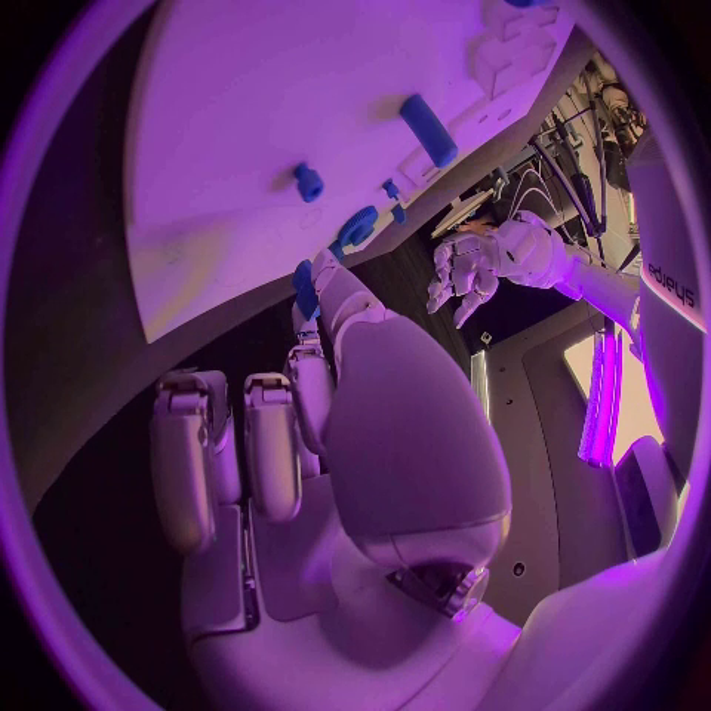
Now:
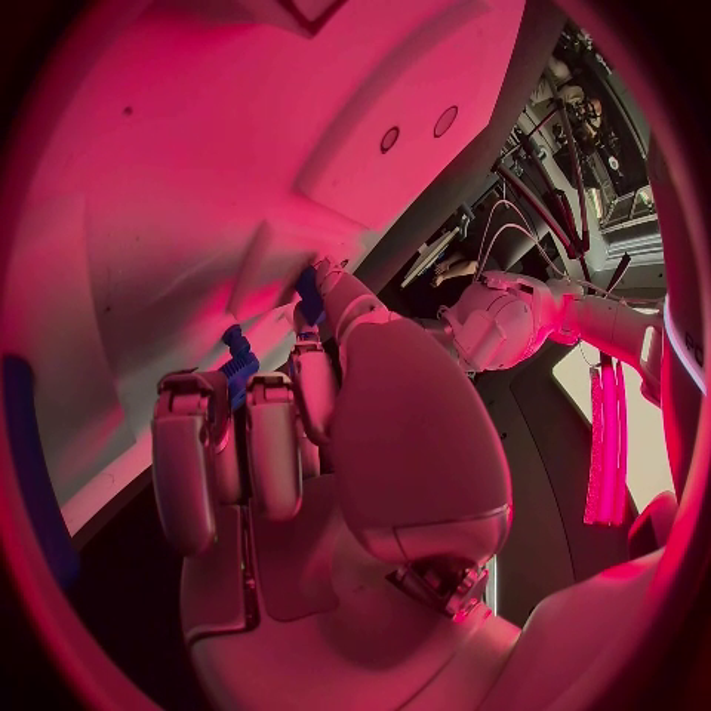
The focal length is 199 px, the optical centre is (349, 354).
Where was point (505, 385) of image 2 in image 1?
[518, 357]
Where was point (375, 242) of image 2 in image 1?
[445, 171]
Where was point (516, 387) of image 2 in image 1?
[528, 360]
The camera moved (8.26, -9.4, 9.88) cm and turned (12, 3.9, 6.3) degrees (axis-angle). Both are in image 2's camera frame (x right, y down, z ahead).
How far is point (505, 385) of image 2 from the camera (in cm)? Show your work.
Same point in image 1: (518, 357)
Lens distortion: too large to triangulate
Estimated depth ~ 220.6 cm
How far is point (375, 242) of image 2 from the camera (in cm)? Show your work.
Same point in image 1: (445, 171)
Lens distortion: too large to triangulate
Estimated depth ~ 19.7 cm
